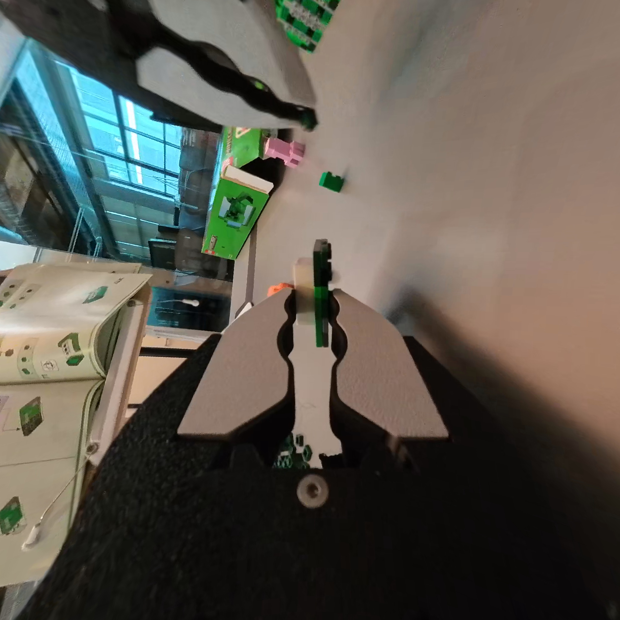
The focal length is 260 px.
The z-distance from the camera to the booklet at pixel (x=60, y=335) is 31 centimeters.
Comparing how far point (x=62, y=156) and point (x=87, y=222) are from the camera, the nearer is point (x=62, y=156).
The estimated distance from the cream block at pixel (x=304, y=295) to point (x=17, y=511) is 39 centimeters.
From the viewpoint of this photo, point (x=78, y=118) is 414 centimeters away.
